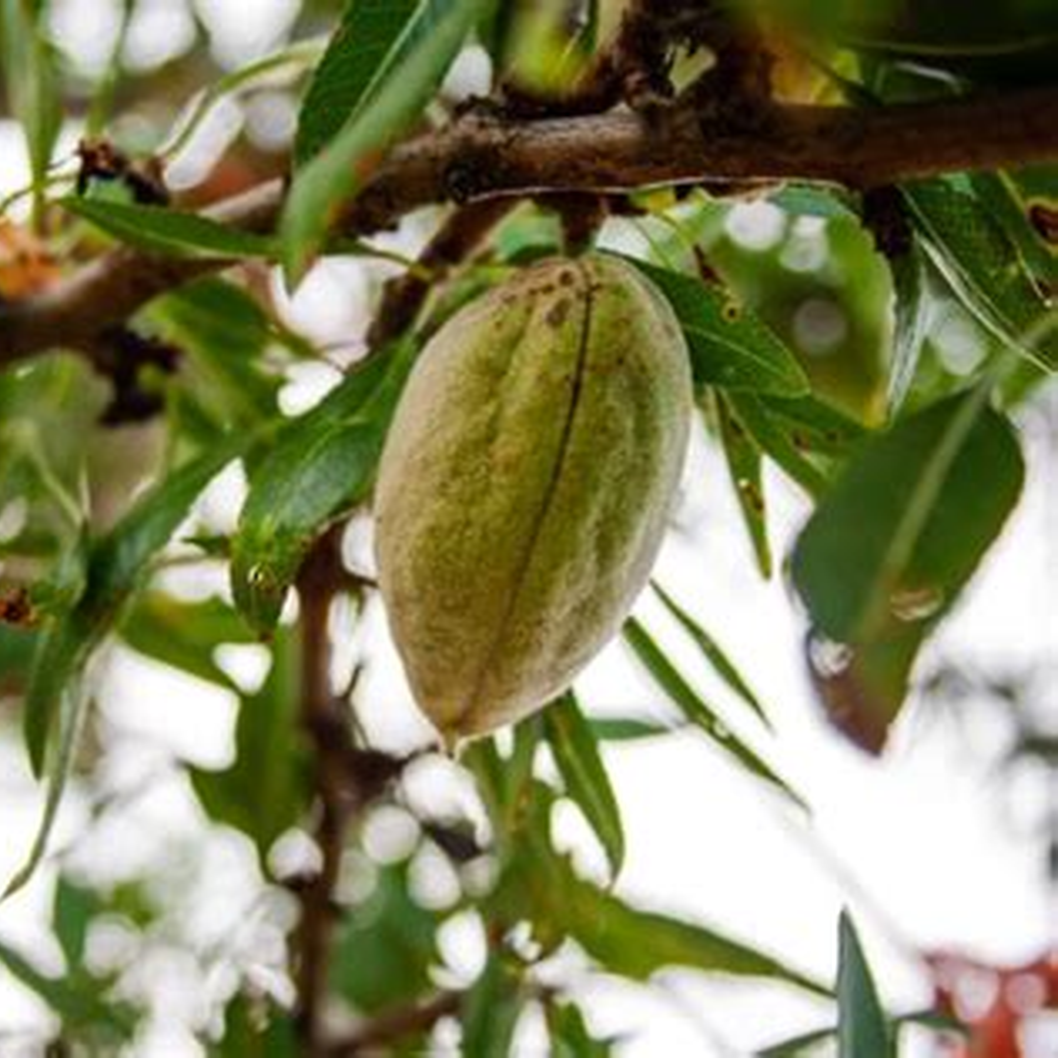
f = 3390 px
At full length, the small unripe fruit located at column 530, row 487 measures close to 41 millimeters.
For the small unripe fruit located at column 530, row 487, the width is 24 millimeters.
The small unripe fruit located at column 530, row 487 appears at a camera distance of 271 millimeters.
